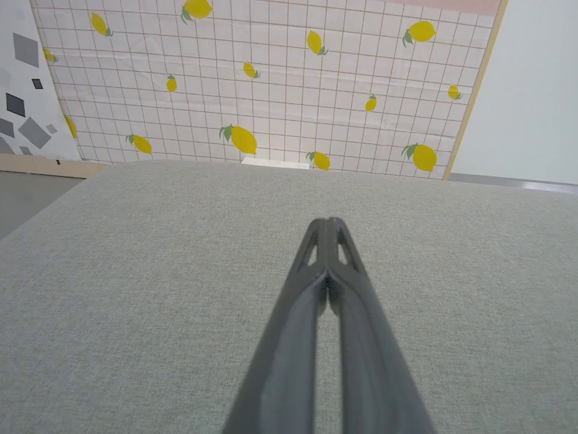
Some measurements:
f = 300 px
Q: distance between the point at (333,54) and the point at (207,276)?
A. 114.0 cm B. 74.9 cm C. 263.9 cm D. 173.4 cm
B.
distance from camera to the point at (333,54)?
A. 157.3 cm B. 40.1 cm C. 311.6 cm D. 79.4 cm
D.
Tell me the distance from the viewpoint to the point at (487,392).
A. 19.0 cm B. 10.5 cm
A.
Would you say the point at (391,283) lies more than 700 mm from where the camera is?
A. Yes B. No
B.
